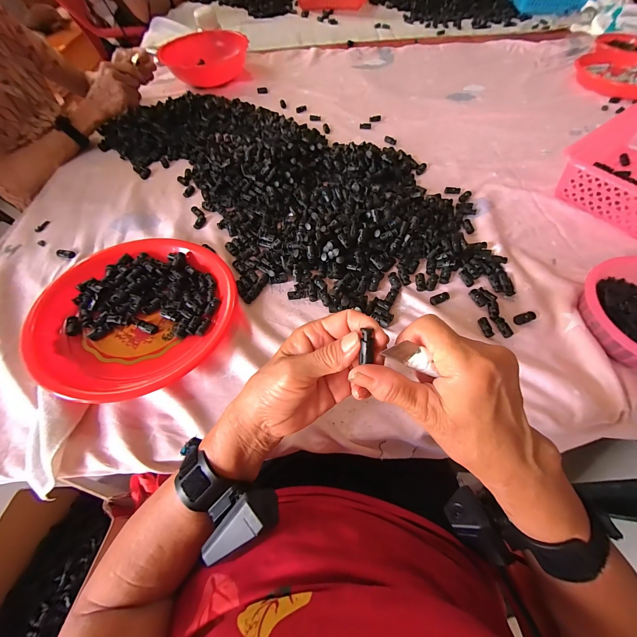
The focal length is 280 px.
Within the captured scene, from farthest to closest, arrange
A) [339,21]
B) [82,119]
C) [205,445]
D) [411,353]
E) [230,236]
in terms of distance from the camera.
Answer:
1. [339,21]
2. [82,119]
3. [230,236]
4. [205,445]
5. [411,353]

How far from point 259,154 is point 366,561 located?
0.610 m

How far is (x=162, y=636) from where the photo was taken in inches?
8.62

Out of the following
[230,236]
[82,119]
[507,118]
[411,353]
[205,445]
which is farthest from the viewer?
[507,118]

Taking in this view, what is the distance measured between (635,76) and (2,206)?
1.641 m

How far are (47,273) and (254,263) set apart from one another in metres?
0.327

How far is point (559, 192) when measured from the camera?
0.500 metres

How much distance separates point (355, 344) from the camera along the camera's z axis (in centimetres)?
20.3

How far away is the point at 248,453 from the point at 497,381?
203mm

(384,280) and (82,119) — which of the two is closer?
(384,280)

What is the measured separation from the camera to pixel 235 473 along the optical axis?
241 millimetres

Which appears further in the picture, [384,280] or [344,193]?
[344,193]

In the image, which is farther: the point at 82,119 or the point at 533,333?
the point at 82,119

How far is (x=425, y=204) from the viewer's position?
476 mm

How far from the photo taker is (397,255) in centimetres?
44.9

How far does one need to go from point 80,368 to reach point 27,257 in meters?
0.282

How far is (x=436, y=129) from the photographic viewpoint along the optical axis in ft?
2.069

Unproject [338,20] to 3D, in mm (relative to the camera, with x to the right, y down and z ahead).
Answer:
(67, -1007, 945)

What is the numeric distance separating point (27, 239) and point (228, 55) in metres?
0.712

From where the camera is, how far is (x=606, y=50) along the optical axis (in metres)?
0.764

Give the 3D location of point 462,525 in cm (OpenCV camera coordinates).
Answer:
(11.7, 16.8, 22.7)

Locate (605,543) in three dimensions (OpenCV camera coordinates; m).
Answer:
(0.198, 0.155, 0.193)

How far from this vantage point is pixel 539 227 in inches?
18.78
